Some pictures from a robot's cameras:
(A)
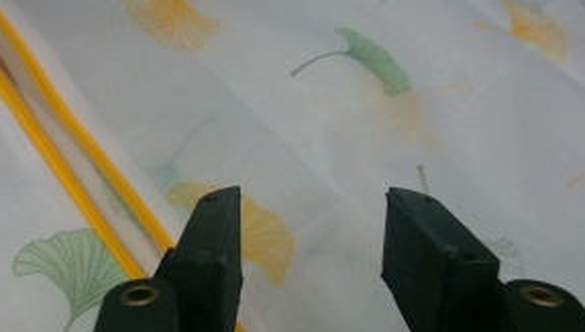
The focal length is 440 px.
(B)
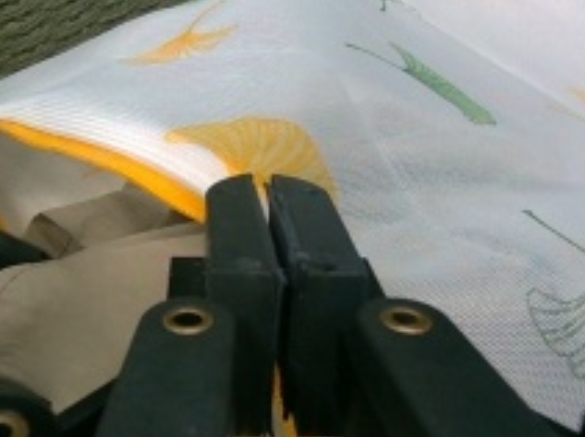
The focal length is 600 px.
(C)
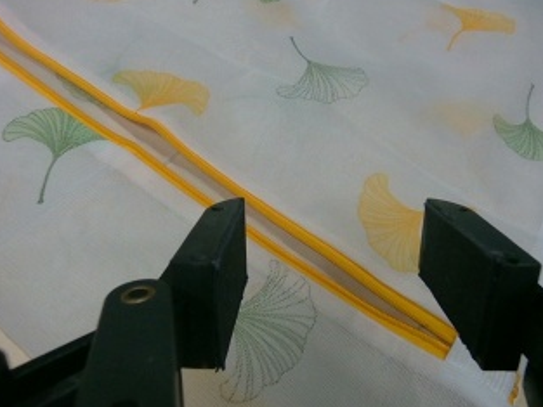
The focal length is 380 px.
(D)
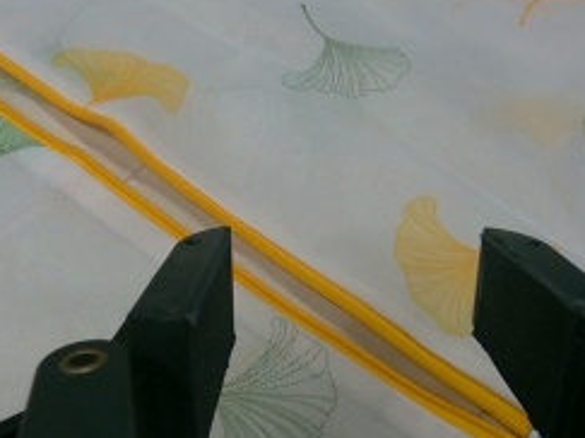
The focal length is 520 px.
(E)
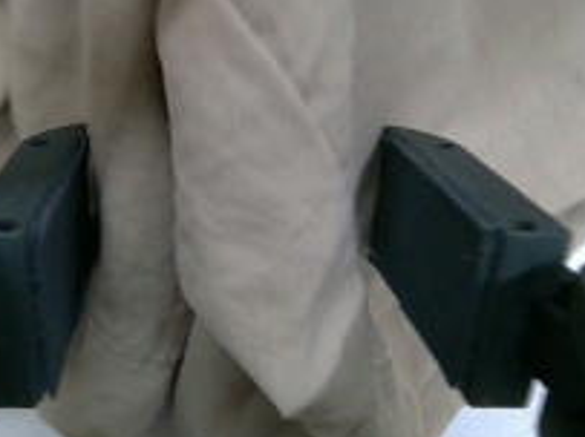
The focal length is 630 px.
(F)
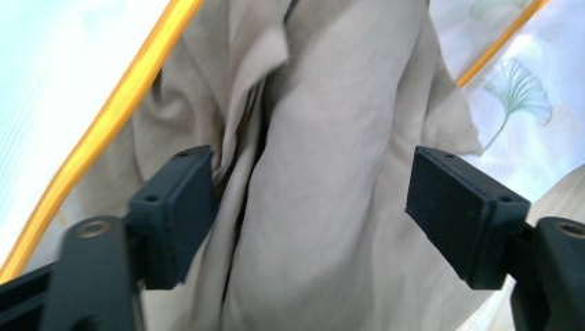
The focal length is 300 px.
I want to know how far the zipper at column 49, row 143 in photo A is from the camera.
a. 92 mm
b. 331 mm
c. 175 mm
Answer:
c. 175 mm
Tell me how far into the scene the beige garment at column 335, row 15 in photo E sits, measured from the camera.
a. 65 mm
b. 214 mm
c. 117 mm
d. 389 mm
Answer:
a. 65 mm
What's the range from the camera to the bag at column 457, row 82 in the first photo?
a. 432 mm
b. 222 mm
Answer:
b. 222 mm
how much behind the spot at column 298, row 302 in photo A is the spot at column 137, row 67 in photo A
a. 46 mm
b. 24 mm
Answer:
a. 46 mm
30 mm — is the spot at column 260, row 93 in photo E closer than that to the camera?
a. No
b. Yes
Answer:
a. No
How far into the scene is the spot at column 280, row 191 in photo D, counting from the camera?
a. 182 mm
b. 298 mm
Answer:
a. 182 mm
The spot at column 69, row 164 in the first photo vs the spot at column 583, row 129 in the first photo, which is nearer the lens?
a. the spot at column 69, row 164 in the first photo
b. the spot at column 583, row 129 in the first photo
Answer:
a. the spot at column 69, row 164 in the first photo
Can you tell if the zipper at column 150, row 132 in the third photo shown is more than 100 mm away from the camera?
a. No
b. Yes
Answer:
b. Yes
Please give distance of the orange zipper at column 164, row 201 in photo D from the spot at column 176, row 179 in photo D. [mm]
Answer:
9 mm
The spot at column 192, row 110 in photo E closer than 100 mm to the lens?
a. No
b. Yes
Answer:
b. Yes
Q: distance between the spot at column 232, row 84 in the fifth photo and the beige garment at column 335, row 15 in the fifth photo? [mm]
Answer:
13 mm
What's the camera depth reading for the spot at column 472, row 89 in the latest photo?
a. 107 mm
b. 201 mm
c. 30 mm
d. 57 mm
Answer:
b. 201 mm
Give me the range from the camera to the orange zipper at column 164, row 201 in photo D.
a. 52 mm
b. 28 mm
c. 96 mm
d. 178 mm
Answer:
d. 178 mm
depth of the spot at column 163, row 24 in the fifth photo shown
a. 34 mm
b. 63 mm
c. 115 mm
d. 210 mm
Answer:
b. 63 mm
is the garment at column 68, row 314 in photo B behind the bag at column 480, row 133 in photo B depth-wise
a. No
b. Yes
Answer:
a. No
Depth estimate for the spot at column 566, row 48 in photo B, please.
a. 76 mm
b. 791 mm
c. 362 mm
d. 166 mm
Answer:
c. 362 mm
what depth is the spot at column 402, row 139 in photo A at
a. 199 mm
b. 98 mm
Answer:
a. 199 mm
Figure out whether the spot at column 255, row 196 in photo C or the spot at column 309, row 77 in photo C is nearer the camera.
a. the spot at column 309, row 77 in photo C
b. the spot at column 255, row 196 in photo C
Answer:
b. the spot at column 255, row 196 in photo C
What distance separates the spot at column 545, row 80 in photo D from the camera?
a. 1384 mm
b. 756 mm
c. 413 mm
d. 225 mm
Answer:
d. 225 mm
